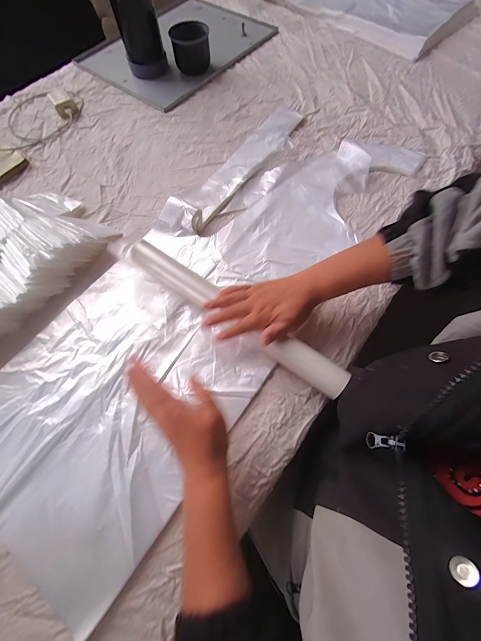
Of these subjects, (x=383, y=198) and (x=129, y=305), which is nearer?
(x=129, y=305)

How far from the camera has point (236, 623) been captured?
21.5 centimetres

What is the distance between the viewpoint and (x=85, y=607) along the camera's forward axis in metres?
0.29

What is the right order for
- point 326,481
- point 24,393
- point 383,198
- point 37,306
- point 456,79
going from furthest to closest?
1. point 456,79
2. point 383,198
3. point 37,306
4. point 24,393
5. point 326,481

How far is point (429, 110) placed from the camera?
23.39 inches

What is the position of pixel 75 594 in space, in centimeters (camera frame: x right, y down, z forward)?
(-17.3, 28.8, 29.4)

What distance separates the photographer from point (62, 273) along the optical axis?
446mm

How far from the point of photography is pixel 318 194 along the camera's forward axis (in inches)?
20.04

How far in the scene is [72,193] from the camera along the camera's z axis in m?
0.53

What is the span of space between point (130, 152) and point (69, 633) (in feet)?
2.39

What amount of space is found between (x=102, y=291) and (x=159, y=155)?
328 millimetres

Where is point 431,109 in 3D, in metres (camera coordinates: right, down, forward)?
(0.406, -0.448, 0.595)

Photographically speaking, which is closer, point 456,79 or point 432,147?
point 432,147

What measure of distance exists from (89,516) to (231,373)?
0.754ft

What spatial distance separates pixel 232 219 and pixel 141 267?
17.5 cm

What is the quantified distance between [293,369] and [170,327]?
187 millimetres

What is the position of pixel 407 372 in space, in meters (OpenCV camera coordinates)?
(0.114, 0.035, 0.191)

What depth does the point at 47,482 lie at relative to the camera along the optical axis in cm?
33.6

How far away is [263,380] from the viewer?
1.254ft

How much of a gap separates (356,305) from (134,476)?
1.254ft

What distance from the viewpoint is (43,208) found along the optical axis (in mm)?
481

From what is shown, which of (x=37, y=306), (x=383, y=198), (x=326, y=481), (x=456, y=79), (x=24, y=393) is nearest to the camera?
(x=326, y=481)

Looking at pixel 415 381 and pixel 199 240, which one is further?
pixel 199 240
